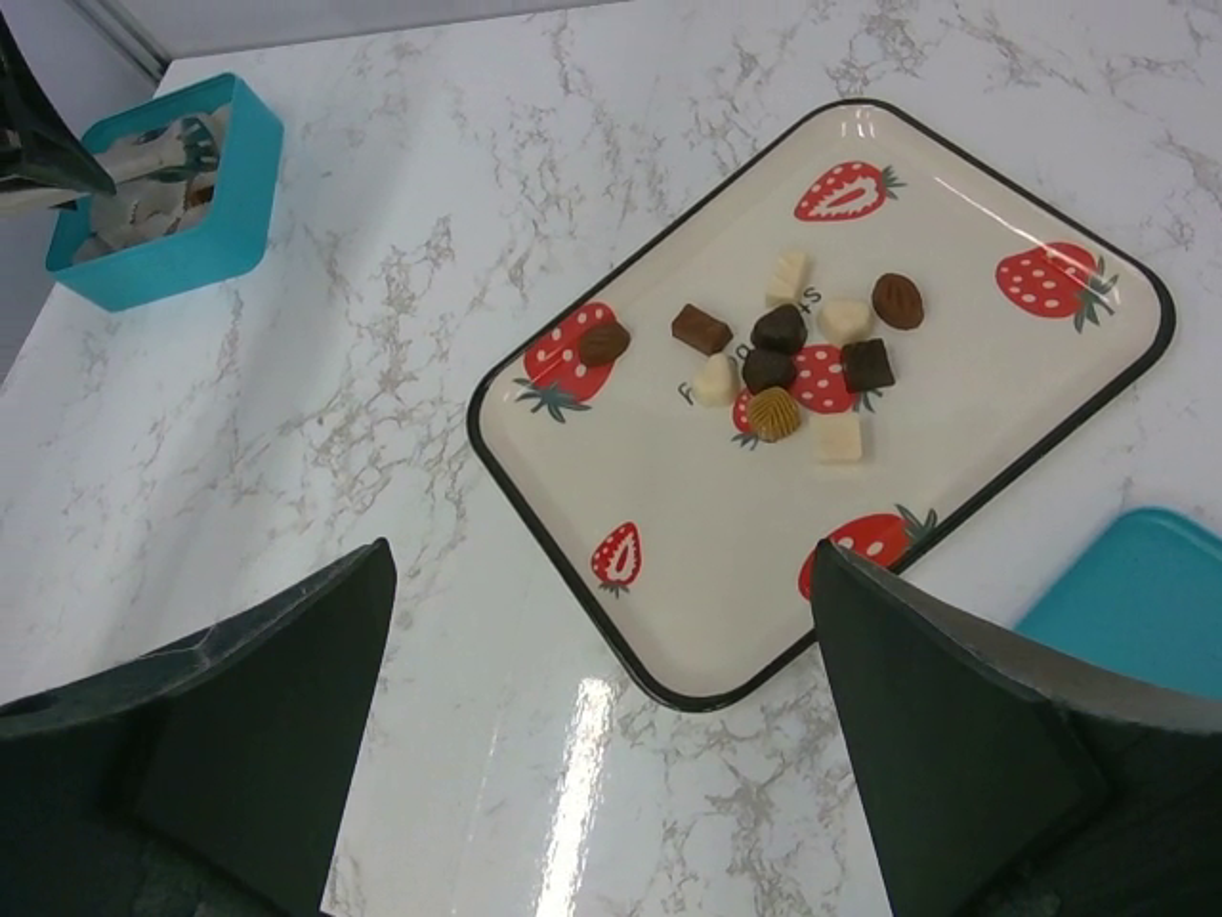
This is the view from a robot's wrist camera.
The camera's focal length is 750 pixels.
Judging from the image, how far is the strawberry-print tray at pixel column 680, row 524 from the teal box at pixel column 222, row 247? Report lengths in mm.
460 mm or so.
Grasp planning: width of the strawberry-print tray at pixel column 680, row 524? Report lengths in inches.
13.9 in wide.
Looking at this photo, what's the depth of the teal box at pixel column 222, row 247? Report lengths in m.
It's about 0.617 m away.
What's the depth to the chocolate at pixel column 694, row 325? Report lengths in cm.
Its depth is about 47.0 cm.
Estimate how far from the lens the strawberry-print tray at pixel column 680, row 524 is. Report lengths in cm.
I'd estimate 43.8 cm.
